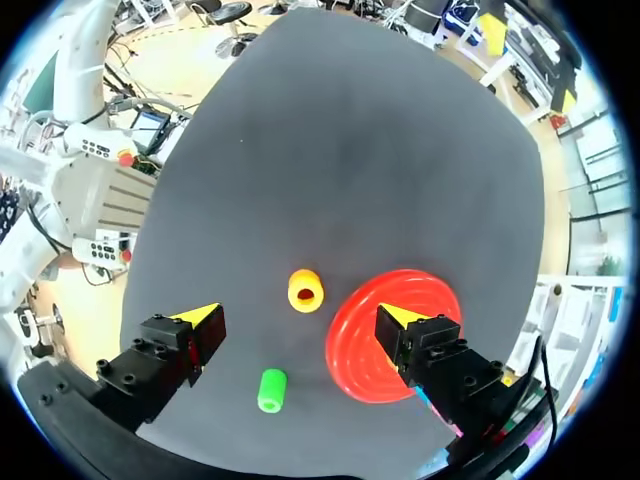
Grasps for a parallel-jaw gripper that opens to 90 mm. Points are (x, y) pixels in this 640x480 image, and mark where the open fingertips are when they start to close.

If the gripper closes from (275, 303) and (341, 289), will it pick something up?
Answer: Yes

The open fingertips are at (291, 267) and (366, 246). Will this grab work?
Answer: No

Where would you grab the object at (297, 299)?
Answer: [[279, 286], [332, 289]]

